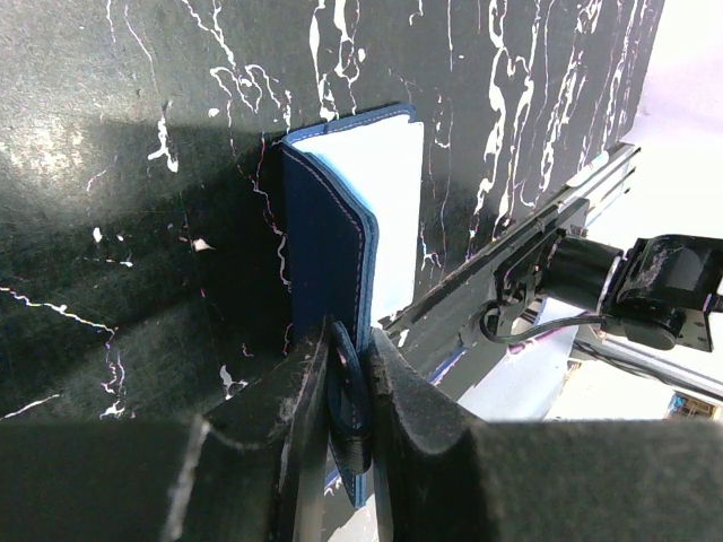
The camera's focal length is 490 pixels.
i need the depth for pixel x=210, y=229 6.4 inches.
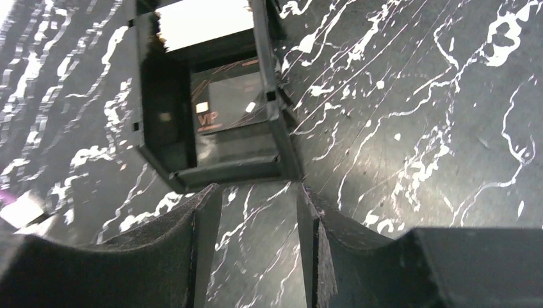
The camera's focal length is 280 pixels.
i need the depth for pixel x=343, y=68 10.1 inches.
